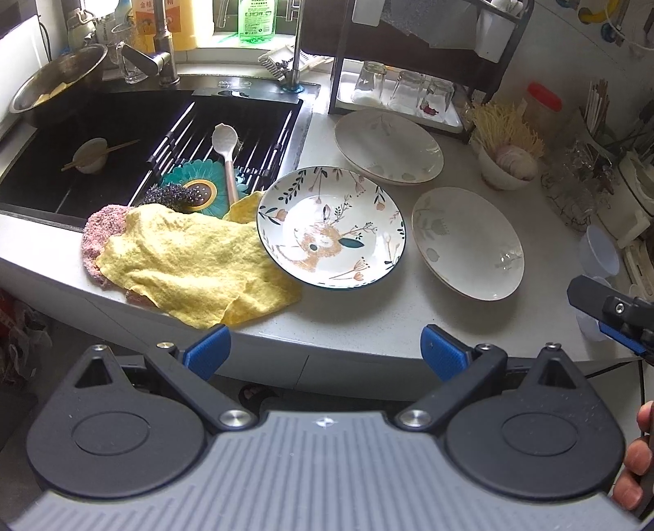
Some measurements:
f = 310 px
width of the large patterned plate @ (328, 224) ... 18.4 centimetres
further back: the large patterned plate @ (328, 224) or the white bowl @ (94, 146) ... The white bowl
